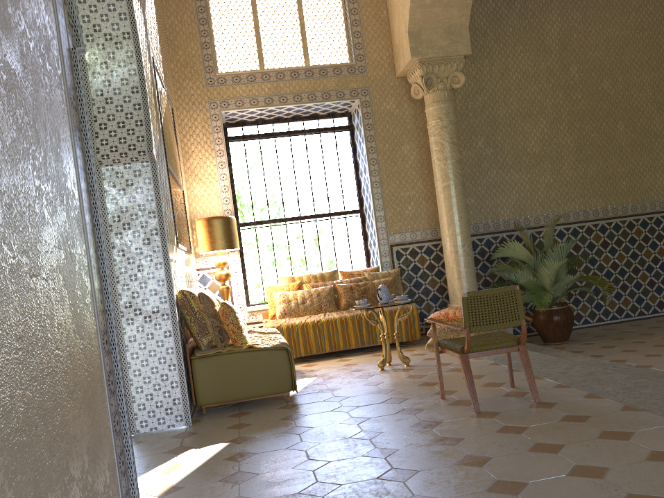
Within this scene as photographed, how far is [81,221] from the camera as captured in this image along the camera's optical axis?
11.1 feet

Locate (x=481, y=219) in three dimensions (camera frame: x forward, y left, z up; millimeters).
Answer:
(12970, -3140, 616)

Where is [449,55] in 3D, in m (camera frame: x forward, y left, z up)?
(11.90, -2.25, 3.68)

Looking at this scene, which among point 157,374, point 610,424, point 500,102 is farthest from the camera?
point 500,102

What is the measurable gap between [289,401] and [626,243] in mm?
9263

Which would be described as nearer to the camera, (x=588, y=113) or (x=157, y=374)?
(x=157, y=374)

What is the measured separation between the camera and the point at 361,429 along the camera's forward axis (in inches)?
236

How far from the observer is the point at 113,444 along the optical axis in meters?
3.37

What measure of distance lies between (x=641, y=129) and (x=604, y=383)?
354 inches

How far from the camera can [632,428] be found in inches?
195

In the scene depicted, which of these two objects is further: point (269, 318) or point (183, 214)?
point (269, 318)

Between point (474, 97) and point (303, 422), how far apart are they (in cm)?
889

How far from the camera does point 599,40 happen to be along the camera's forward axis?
44.5 feet

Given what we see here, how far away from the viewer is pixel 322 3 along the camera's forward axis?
12967 millimetres

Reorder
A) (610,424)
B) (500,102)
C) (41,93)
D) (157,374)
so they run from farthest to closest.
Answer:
(500,102) > (157,374) > (610,424) > (41,93)

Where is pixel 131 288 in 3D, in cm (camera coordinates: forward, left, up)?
(704, 230, -46)

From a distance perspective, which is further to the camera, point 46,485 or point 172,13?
point 172,13

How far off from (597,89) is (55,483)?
45.3 ft

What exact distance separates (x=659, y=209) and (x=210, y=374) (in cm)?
1091

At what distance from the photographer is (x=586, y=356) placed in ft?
29.9

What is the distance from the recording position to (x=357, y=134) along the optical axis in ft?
43.6

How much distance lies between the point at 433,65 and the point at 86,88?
22.9 feet

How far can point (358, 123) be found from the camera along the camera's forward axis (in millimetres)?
13068
